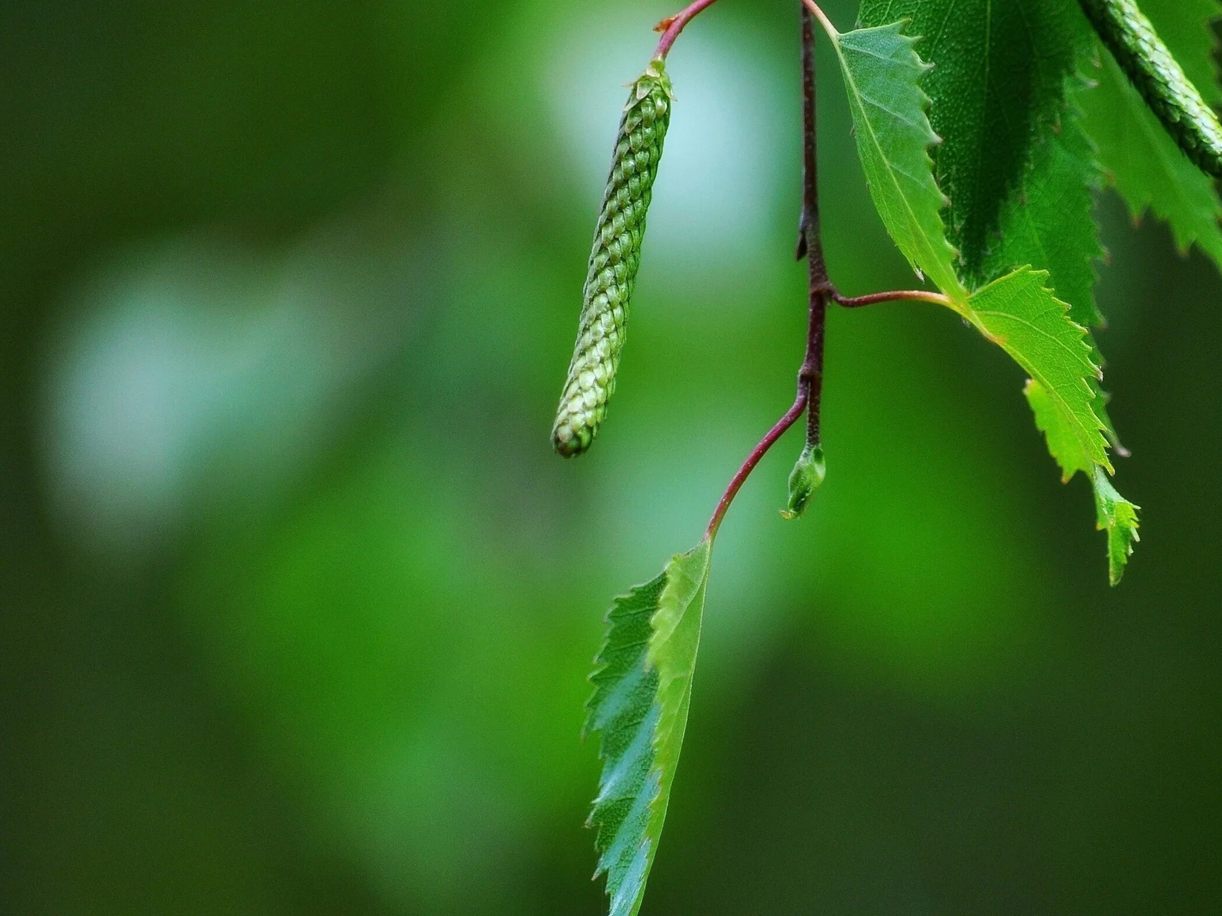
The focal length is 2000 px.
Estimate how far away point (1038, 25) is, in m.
0.15
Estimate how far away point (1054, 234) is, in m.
0.16
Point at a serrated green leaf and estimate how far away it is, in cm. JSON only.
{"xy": [898, 145], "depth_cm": 14.1}
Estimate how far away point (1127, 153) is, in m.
0.18
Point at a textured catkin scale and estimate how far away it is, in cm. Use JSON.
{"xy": [613, 263], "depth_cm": 14.7}
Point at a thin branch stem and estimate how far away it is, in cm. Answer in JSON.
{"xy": [755, 460], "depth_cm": 14.7}
